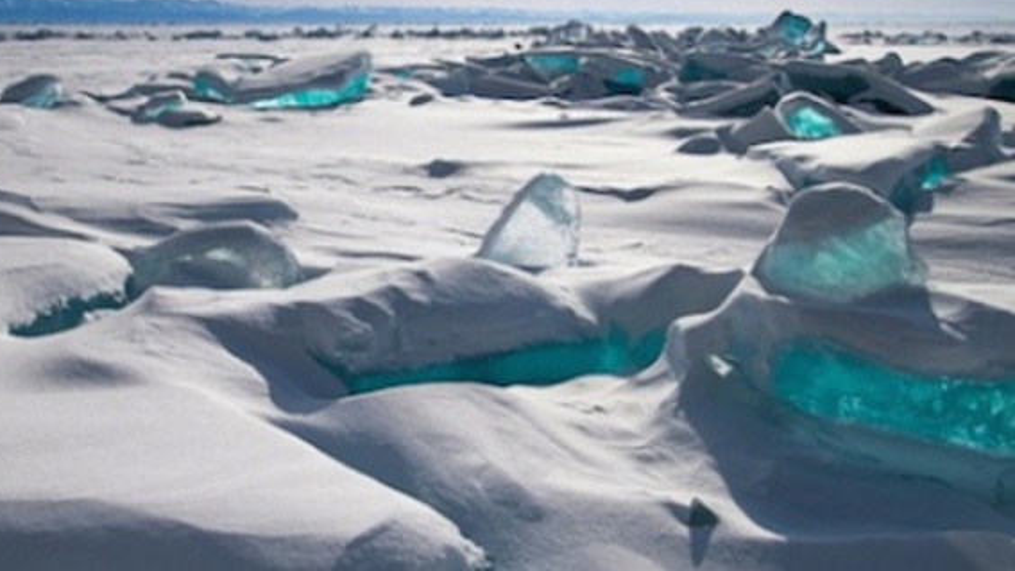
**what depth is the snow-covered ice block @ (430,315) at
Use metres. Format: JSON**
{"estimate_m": 4.02}

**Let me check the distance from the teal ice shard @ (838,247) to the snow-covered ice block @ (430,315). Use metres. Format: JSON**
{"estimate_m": 1.27}

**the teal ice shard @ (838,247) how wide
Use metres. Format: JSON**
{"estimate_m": 0.46}

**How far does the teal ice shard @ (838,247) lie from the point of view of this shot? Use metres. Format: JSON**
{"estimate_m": 3.80}

